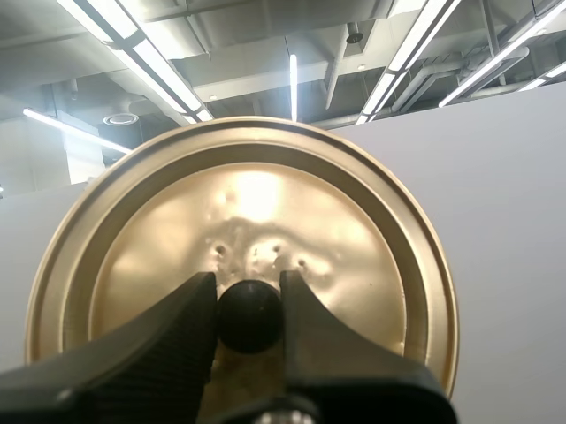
As seen in the photo, which lies farther from the camera: the point at column 395, row 75 or the point at column 179, row 20? Answer: point at column 395, row 75
What's the 3D distance the point at column 250, row 82 to the point at column 179, row 20 in meters? Round it. Just the number. Answer: 1.5
Please compute the straight-line distance between the point at column 136, row 115 and the point at column 395, row 75. Measure in meters. Round it. Just the number. Answer: 2.7
The point at column 47, row 115 — depth in meters? Round it. Just the number. Answer: 3.1
Does the point at column 25, row 64 or the point at column 445, row 36 sit farther from the camera? Answer: point at column 445, row 36
Estimate how far from the lens the point at column 136, row 115 is. Measure in meters. Round it. Just the number. Answer: 3.6
Tell me how far into the scene the point at column 250, row 82 sits, measured from the camera. Measure in meters. Round it. Just the number. Answer: 3.5
